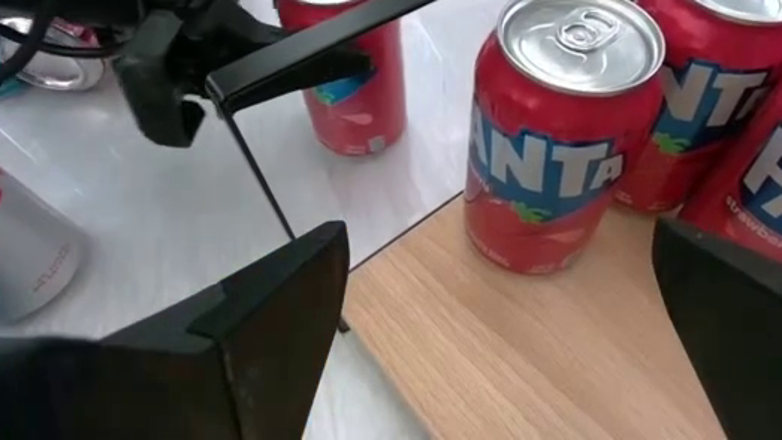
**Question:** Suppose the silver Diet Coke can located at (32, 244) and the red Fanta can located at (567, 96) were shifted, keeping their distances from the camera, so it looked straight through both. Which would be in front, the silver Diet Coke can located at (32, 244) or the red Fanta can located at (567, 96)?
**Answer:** the red Fanta can

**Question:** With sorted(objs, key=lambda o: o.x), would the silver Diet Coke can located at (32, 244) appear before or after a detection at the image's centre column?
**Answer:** before

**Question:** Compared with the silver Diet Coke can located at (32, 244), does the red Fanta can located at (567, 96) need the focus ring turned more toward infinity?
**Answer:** no

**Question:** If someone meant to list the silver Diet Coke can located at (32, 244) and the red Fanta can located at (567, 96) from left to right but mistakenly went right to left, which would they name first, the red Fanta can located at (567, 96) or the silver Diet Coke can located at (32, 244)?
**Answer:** the red Fanta can

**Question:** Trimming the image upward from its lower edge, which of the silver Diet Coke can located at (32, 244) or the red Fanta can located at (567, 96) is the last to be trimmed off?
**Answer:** the red Fanta can

